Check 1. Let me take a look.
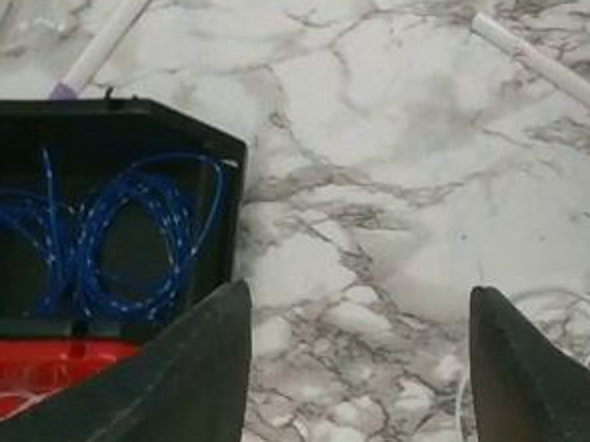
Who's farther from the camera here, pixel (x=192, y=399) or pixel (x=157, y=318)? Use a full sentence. Looking at pixel (x=192, y=399) and pixel (x=157, y=318), the one further back is pixel (x=157, y=318).
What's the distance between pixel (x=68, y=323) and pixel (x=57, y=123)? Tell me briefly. The estimated distance from pixel (x=57, y=123) to pixel (x=68, y=323) is 0.107 metres.
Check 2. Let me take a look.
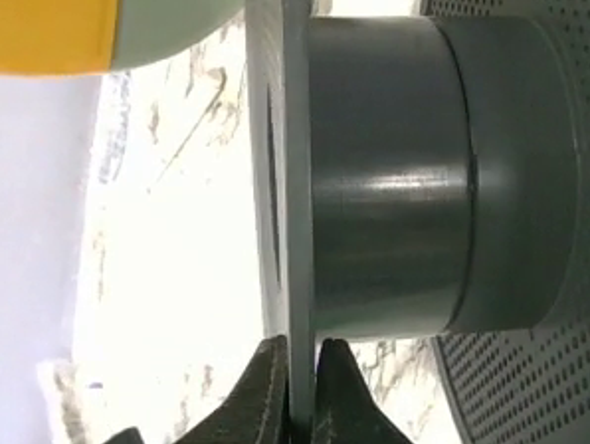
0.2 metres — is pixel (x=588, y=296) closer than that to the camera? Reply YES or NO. YES
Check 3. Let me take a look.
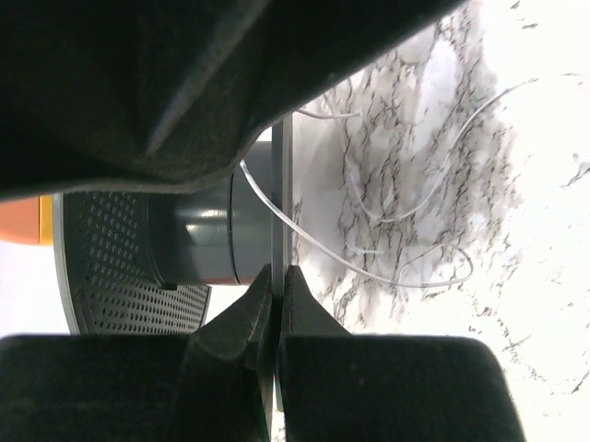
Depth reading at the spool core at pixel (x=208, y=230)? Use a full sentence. The photo places the spool core at pixel (x=208, y=230) at a depth of 0.164 metres.
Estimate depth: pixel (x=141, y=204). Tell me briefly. Pixel (x=141, y=204) appears at a camera distance of 0.156 metres.
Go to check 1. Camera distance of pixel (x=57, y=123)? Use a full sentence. Seen from the camera, pixel (x=57, y=123) lies at a depth of 0.412 metres.
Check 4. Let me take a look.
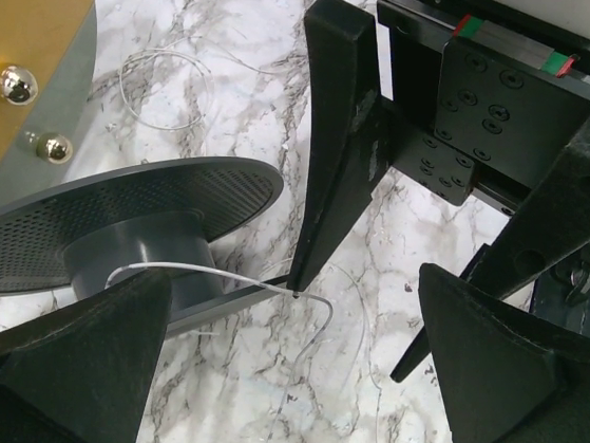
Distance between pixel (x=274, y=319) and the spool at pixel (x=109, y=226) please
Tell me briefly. Pixel (x=274, y=319) and the spool at pixel (x=109, y=226) are 0.189 metres apart.
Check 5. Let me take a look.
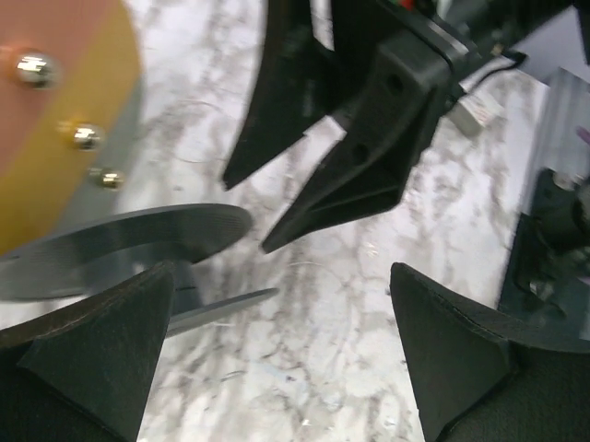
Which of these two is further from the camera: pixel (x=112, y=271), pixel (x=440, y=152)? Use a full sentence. From the camera's viewpoint, the farther of pixel (x=112, y=271) and pixel (x=440, y=152) is pixel (x=440, y=152).
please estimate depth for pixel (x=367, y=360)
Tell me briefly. The distance from the camera to pixel (x=367, y=360) is 0.407 metres.
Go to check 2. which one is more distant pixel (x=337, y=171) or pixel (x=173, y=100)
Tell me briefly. For pixel (x=337, y=171) versus pixel (x=173, y=100), the deeper object is pixel (x=173, y=100).
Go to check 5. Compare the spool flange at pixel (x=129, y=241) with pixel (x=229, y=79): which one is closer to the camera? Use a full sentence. Comparing how far the spool flange at pixel (x=129, y=241) and pixel (x=229, y=79) are from the camera, the nearer is the spool flange at pixel (x=129, y=241).
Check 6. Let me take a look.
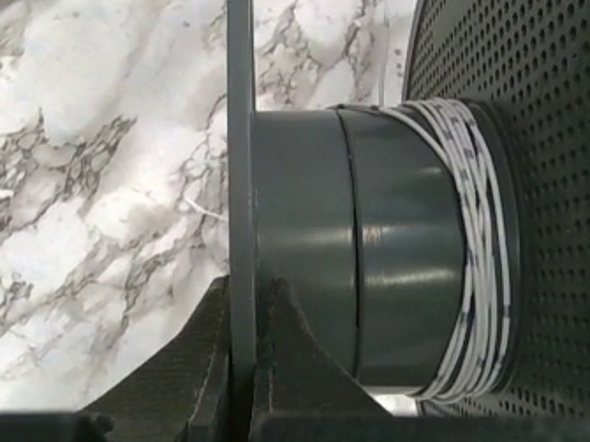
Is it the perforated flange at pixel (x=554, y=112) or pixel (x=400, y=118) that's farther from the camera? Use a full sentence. Between pixel (x=400, y=118) and the perforated flange at pixel (x=554, y=112), the one that lies farther from the camera is pixel (x=400, y=118).
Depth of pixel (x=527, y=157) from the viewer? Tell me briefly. The distance between the lens and pixel (x=527, y=157) is 0.154 metres.
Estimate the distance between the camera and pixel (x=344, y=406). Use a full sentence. From the viewpoint of this photo, pixel (x=344, y=406) is 0.081 metres away.
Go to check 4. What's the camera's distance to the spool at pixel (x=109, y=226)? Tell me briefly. The spool at pixel (x=109, y=226) sits 0.219 metres from the camera.
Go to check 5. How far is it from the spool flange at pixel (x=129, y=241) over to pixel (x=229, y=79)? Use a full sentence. The distance separating the spool flange at pixel (x=129, y=241) and pixel (x=229, y=79) is roughly 0.315 metres.
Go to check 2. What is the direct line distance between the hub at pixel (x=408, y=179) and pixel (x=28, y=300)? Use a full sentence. distance from the hub at pixel (x=408, y=179) to pixel (x=28, y=300) is roughly 0.600 metres
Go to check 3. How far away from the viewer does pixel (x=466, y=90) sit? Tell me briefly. The depth at pixel (x=466, y=90) is 0.236 metres.
